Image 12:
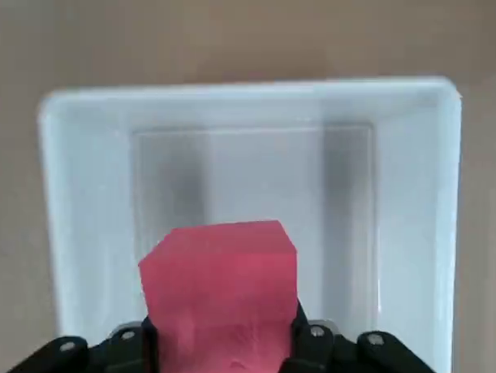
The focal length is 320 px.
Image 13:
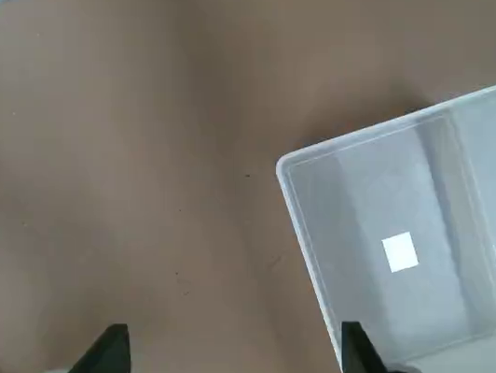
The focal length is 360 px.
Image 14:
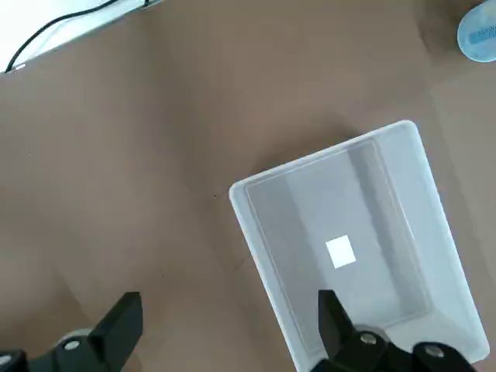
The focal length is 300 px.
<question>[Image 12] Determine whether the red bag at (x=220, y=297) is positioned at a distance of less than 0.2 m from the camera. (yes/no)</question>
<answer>yes</answer>
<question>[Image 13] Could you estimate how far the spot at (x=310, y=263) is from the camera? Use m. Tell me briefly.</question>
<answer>The depth at the spot at (x=310, y=263) is 0.356 m.</answer>
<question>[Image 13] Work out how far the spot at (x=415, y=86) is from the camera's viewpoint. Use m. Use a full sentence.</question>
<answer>The distance between the lens and the spot at (x=415, y=86) is 0.434 m.</answer>
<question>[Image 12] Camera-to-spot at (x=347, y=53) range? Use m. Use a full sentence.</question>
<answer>Looking through the camera, the spot at (x=347, y=53) is about 0.268 m away.</answer>
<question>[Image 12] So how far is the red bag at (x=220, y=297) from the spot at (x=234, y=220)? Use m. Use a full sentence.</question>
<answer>The actual distance between the red bag at (x=220, y=297) and the spot at (x=234, y=220) is close to 0.168 m.</answer>
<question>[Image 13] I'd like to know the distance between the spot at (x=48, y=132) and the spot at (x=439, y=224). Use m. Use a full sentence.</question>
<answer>The vector from the spot at (x=48, y=132) to the spot at (x=439, y=224) has a length of 0.504 m.</answer>
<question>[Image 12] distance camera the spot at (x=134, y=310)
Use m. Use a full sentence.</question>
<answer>The distance between the lens and the spot at (x=134, y=310) is 0.285 m.</answer>
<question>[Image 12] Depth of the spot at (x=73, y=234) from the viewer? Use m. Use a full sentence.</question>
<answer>The spot at (x=73, y=234) appears at a camera distance of 0.205 m.</answer>
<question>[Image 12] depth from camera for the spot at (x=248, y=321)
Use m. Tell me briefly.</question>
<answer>The depth at the spot at (x=248, y=321) is 0.115 m.</answer>
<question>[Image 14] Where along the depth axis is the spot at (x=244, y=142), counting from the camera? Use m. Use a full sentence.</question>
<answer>Relative to the camera, the spot at (x=244, y=142) sits at a depth of 0.461 m.</answer>
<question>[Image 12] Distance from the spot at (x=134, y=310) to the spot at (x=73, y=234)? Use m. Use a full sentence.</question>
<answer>Between the spot at (x=73, y=234) and the spot at (x=134, y=310), the distance is 0.115 m.</answer>
